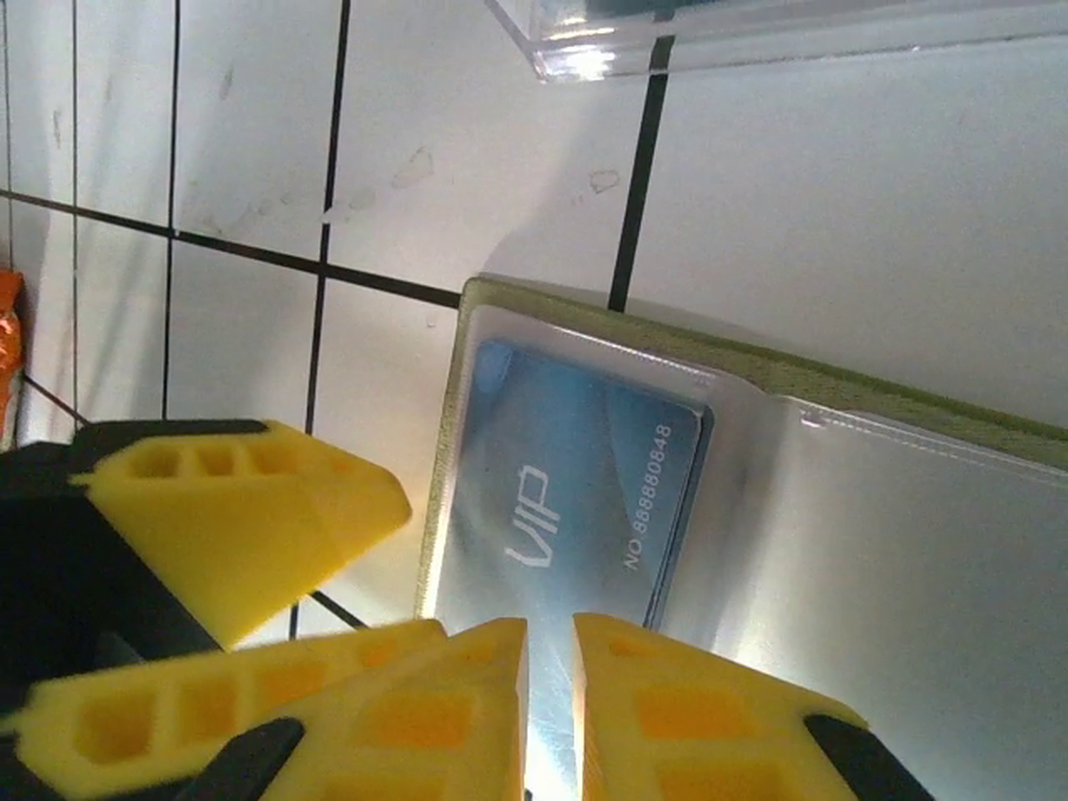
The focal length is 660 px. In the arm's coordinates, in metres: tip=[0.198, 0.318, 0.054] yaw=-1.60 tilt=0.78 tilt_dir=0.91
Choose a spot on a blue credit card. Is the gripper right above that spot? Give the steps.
Blue credit card: pixel (573, 484)
Going straight down, the gripper lands at: (661, 591)
Gap right in the image ~ -0.019 m
Gap up in the image ~ 0.017 m
Image right, in the arm's axes = (cos(yaw), sin(yaw)) = (cos(-1.60), sin(-1.60)) = (-0.029, -1.000)
Image up, in the arm's axes = (-sin(yaw), cos(yaw)) = (1.000, -0.029)
Move = gap right * image right + gap up * image up = -0.019 * (-0.029, -1.000) + 0.017 * (1.000, -0.029) = (0.018, 0.019) m
Goal = tip + move = (0.198, 0.318) + (0.018, 0.019) = (0.216, 0.337) m
Length of the move = sqrt(0.018**2 + 0.019**2) = 0.026 m
Lined up (within 0.02 m)? 0.026 >= 0.02, so no
